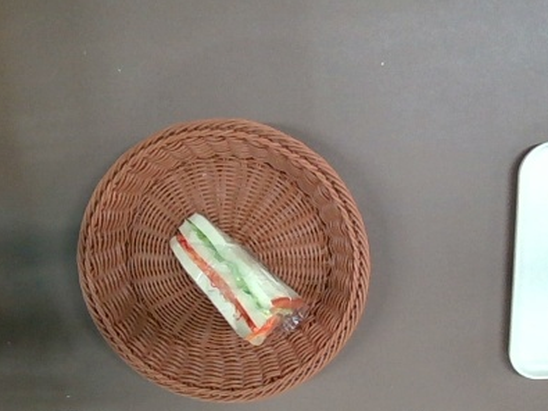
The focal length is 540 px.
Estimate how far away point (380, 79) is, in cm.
54.3
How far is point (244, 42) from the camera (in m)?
0.538
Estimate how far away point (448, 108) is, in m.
0.549
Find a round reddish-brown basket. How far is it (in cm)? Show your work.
Position in the image: (235, 171)
Endpoints: (78, 260), (369, 260)
Apparent size = 369 - 78 = 291 px
Physical size: about 29.1 cm
Depth = focal length * physical size / apparent size = 540 * 29.1 / 291 = 54.0 cm
